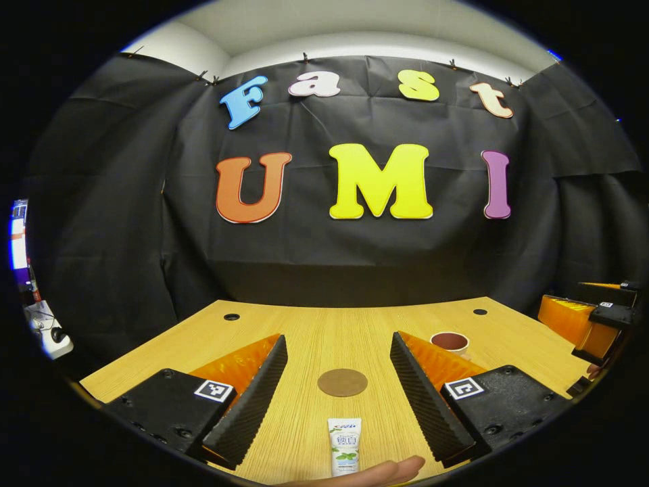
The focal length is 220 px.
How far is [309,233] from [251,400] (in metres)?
0.638

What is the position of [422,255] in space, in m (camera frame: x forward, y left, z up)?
(0.664, -0.323, -0.044)

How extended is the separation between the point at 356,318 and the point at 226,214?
57.6 centimetres

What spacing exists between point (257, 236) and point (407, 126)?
2.308 ft

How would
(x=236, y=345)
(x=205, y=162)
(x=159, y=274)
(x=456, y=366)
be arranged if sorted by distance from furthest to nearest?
(x=205, y=162), (x=159, y=274), (x=236, y=345), (x=456, y=366)

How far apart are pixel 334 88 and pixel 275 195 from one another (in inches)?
22.75

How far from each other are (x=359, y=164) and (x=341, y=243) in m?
0.305

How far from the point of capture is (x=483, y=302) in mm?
637

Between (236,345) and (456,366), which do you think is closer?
(456,366)

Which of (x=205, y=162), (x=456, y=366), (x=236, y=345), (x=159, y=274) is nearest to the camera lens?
(x=456, y=366)

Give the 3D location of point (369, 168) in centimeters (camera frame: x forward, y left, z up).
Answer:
(66.9, -14.6, 28.4)

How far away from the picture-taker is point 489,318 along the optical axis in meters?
0.504

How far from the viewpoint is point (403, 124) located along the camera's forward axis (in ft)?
2.143

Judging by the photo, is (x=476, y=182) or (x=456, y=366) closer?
(x=456, y=366)

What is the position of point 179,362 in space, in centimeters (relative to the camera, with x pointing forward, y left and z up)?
(31.0, 31.4, -28.0)

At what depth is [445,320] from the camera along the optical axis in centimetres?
54.2

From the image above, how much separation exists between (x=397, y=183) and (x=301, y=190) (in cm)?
31.8

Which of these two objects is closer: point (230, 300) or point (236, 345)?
point (236, 345)

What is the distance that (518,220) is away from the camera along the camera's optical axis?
615 mm

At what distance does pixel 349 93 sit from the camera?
672mm

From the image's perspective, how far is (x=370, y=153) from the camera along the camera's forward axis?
66.6cm

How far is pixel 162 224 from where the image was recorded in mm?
585

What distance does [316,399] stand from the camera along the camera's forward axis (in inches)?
10.79
